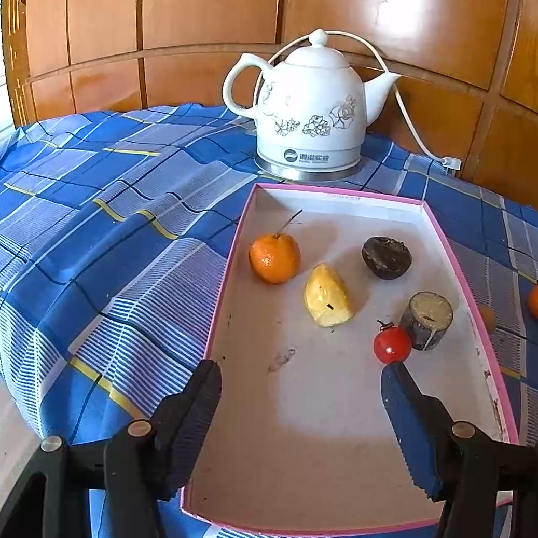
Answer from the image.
Input: What would you say the width of the dark round fruit near (387, 258) is, in mm?
Output: I'd say 42 millimeters.
Input: what's the real distance the red tomato near (393, 342) to the dark round fruit near (387, 258)
[mm]
Output: My estimate is 86 millimeters.
Input: Of the two, the dark round fruit near (387, 258) and the white kettle near (312, 112), which is closest to the camera?
Output: Pretty sure it's the dark round fruit.
Input: What's the distance to the red tomato near (393, 342) from the camera position, in mm?
Output: It's 198 millimeters away.
